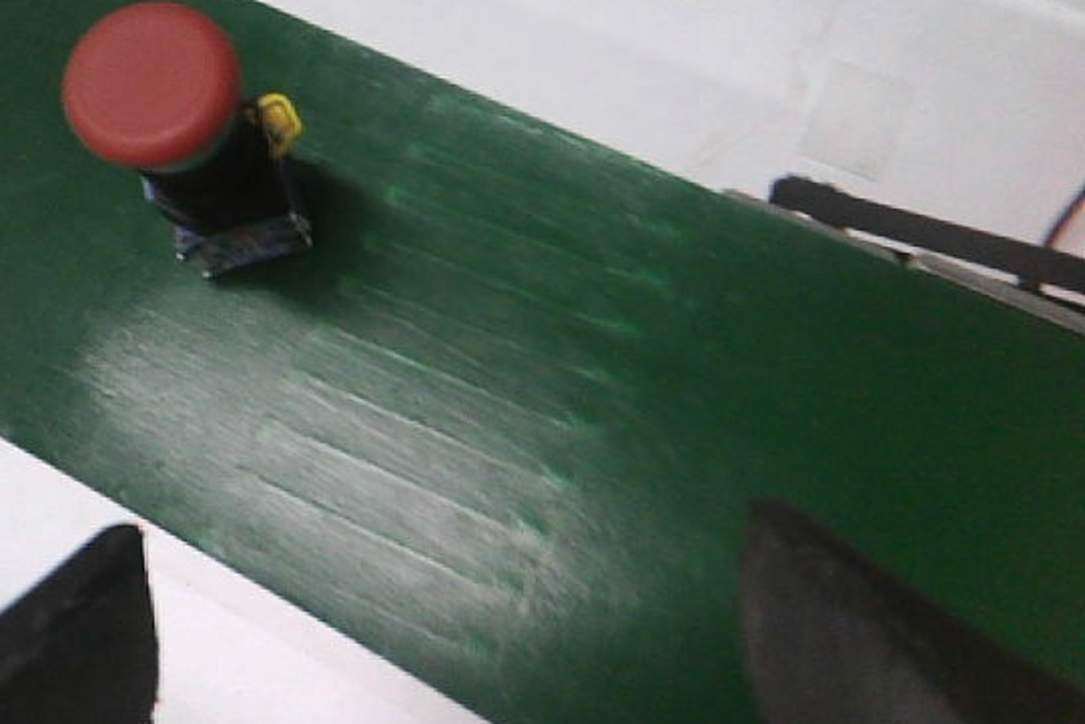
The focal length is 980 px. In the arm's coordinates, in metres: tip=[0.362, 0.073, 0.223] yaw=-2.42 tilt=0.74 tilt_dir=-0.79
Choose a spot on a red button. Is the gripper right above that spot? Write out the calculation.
Red button: at (151, 77)
Going straight down, the gripper lands at: (492, 653)
Offset right in the picture ≈ -0.061 m
Offset up in the picture ≈ 0.104 m
Picture right, in the arm's axes = (cos(yaw), sin(yaw)) = (cos(-2.42), sin(-2.42)) = (-0.751, -0.661)
Picture up, in the arm's axes = (-sin(yaw), cos(yaw)) = (0.661, -0.751)
Move = offset right · picture right + offset up · picture up = -0.061 · (-0.751, -0.661) + 0.104 · (0.661, -0.751) = (0.115, -0.038) m
Goal = tip + move = (0.362, 0.073) + (0.115, -0.038) = (0.477, 0.035) m
Distance to move = √(0.115² + (-0.038)²) = 0.121 m
Lined up (within 0.02 m)? 0.121 ≥ 0.02, so no
